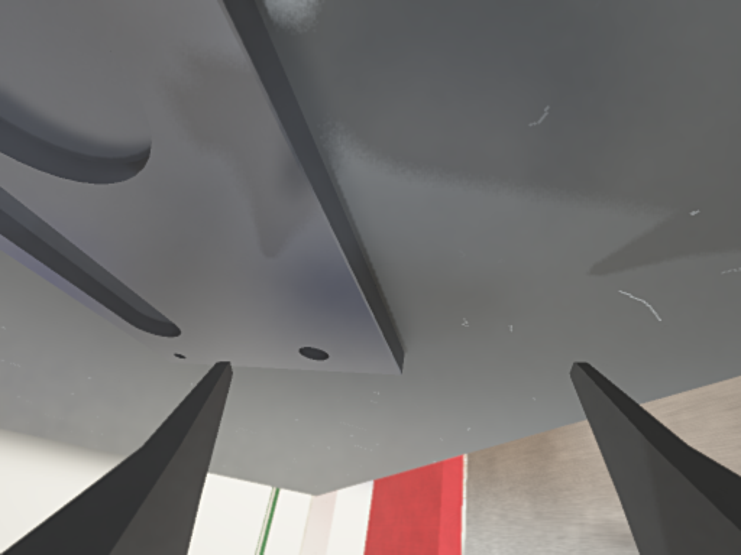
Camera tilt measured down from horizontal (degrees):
34
